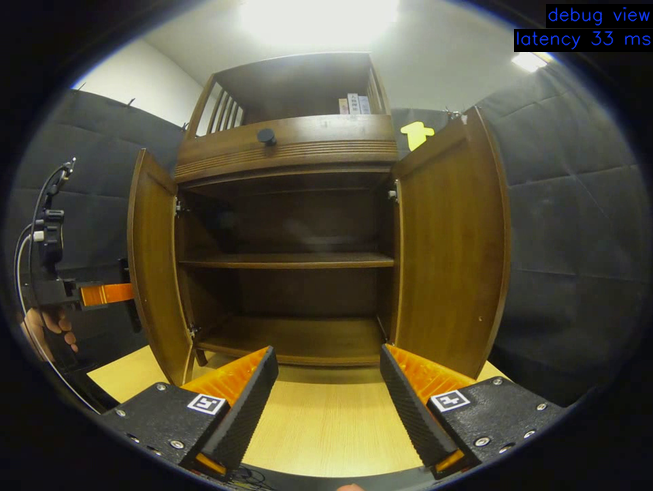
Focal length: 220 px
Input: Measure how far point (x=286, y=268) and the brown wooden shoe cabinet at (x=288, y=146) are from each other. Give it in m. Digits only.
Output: 0.296
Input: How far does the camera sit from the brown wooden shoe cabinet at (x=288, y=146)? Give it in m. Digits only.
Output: 0.426
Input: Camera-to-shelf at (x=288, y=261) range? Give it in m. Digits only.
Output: 0.455
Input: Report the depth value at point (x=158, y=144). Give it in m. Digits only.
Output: 0.842
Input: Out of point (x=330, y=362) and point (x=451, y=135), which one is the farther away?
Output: point (x=330, y=362)
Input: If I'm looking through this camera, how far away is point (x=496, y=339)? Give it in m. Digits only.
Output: 0.593
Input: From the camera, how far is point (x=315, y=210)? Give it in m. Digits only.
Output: 0.802
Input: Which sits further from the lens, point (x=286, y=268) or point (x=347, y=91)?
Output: point (x=347, y=91)
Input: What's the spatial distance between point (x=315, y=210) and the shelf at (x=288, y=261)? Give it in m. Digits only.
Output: 0.395
